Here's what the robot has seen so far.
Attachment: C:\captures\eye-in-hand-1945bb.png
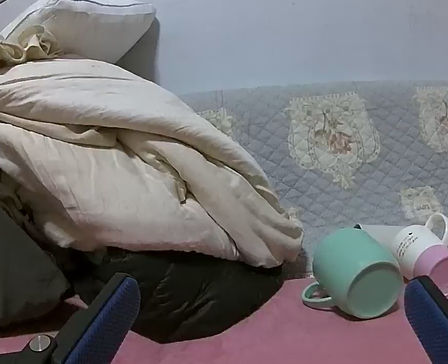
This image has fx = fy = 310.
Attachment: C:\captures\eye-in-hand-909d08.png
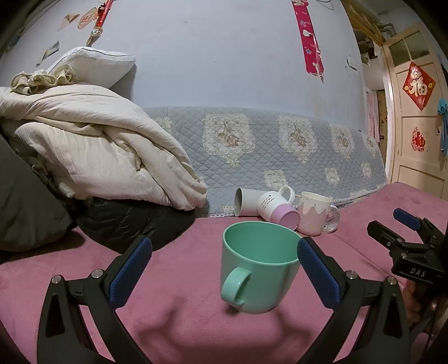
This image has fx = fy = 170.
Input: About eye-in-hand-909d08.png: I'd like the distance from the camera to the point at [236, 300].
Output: approx. 5.4 inches
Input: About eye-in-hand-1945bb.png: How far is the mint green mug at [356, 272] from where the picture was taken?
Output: approx. 11.4 inches
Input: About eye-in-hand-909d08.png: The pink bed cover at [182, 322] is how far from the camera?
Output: approx. 5.5 inches
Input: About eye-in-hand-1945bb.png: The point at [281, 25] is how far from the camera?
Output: approx. 27.5 inches
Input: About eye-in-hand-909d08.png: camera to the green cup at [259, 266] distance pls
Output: approx. 5.2 inches
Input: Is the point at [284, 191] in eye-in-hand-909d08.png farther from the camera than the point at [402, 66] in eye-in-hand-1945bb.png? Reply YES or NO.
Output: NO
